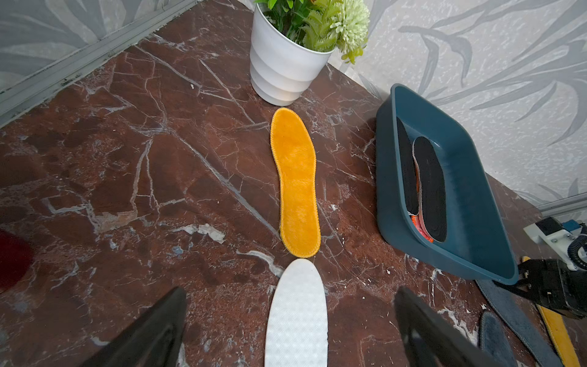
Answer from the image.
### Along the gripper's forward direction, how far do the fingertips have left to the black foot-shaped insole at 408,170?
~30.0 cm.

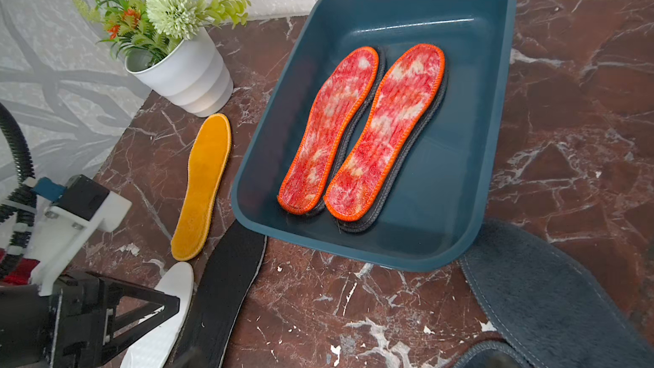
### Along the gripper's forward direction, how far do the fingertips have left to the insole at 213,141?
~38.9 cm.

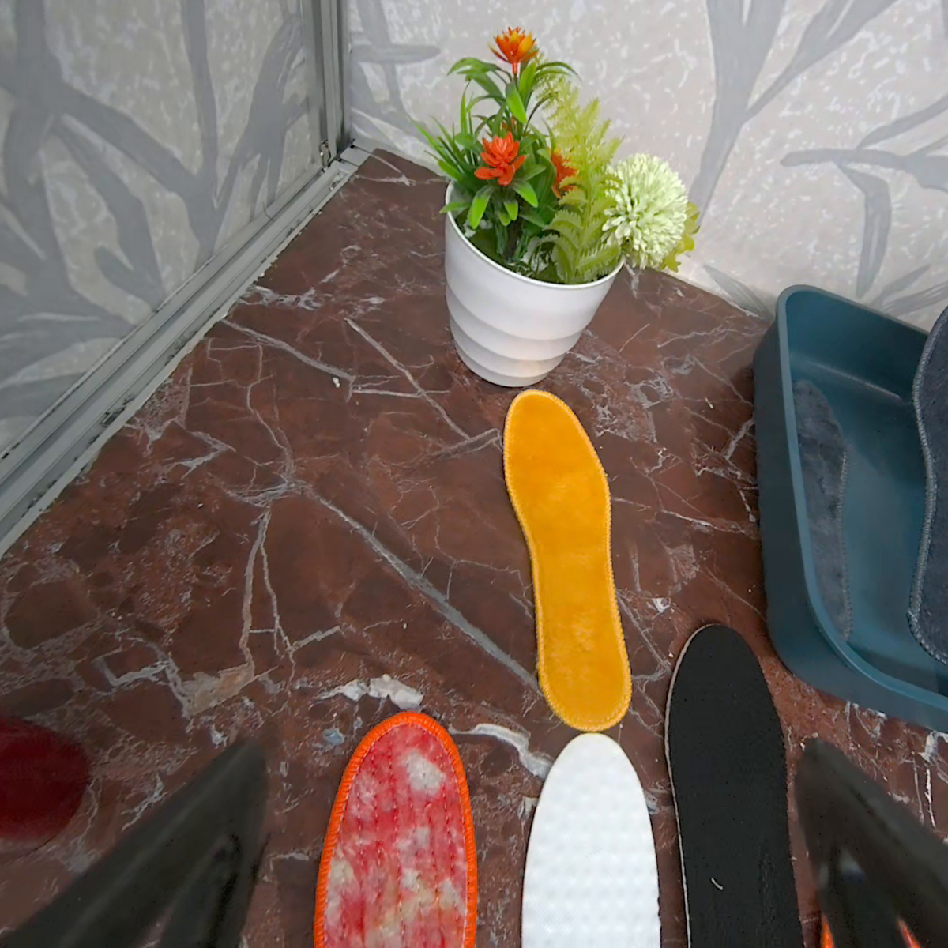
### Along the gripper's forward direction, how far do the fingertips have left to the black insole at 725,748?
~15.6 cm.

